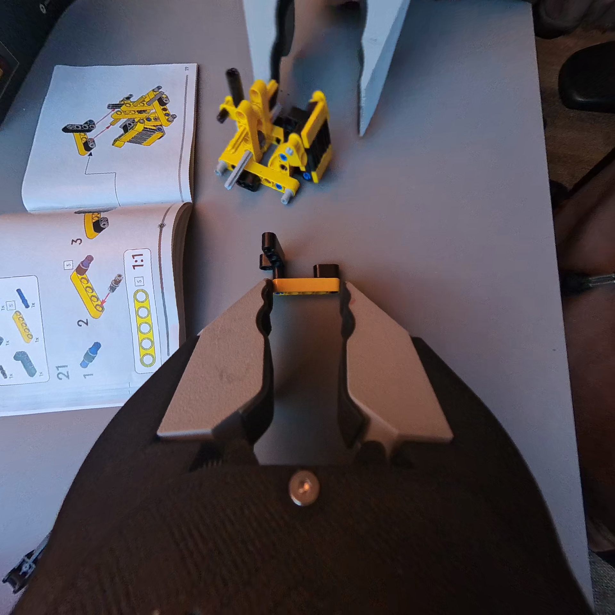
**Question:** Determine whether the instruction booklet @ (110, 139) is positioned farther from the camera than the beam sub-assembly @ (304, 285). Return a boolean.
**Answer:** True

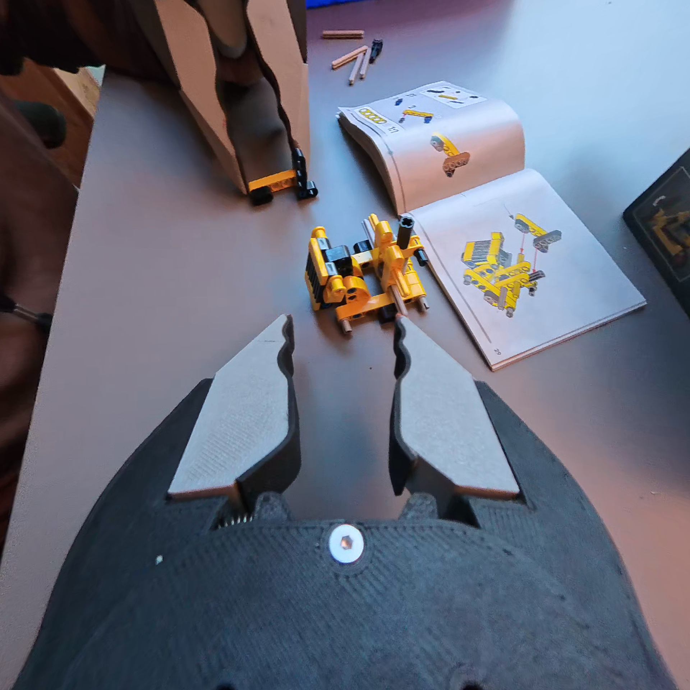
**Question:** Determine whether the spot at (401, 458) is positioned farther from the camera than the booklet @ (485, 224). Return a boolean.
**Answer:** False

